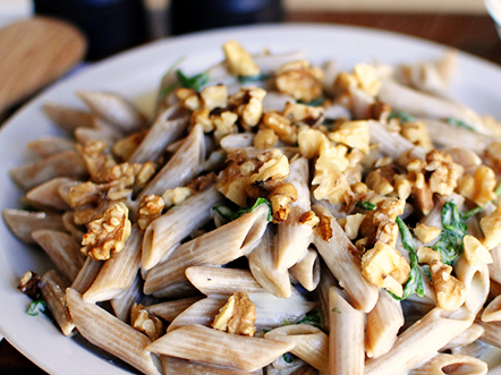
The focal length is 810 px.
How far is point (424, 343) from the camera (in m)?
0.307
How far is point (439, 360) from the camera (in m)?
0.308
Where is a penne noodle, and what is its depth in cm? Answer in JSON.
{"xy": [219, 348], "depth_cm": 30.1}
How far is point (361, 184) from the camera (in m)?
0.338
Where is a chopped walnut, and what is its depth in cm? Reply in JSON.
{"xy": [442, 280], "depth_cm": 31.1}
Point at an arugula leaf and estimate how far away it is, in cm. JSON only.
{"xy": [451, 233], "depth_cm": 33.1}
